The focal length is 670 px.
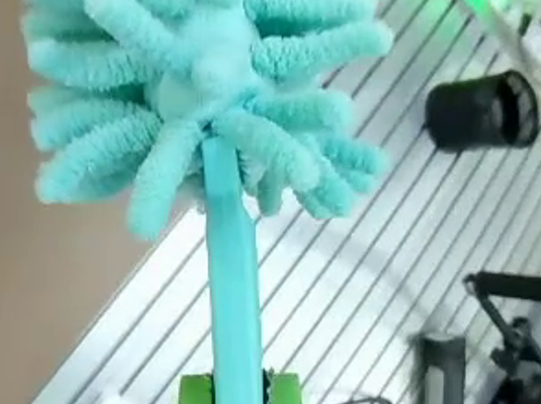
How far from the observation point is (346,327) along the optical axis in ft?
2.234

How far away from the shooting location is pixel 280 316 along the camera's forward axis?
638 mm

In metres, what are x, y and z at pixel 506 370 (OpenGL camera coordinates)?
(0.277, -0.189, -0.725)

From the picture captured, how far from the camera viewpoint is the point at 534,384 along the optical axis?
72.5 centimetres

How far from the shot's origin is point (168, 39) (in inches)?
4.32

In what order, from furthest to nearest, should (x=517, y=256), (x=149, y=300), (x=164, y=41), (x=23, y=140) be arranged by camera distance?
(x=517, y=256)
(x=149, y=300)
(x=23, y=140)
(x=164, y=41)

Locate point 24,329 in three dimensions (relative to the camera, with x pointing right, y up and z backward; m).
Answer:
(-0.149, -0.078, -0.383)

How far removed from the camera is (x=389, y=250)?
2.333 ft

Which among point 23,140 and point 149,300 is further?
point 149,300

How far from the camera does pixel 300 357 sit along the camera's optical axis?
0.651 m

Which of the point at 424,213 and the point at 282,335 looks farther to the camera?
the point at 424,213

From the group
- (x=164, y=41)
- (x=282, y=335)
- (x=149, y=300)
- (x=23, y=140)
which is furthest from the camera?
(x=282, y=335)

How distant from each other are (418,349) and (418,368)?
21 mm

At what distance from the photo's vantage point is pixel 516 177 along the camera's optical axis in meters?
0.823

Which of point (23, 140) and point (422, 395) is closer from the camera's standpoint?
point (23, 140)

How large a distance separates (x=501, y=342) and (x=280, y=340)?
1.039ft

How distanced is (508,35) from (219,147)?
2.541 feet

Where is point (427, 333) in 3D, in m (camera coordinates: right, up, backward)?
(0.181, -0.146, -0.737)

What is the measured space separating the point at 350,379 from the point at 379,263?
126mm

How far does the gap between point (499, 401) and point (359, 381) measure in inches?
8.06

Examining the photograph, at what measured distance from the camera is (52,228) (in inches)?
15.43

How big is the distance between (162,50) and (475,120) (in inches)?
25.01

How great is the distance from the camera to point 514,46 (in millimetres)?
804
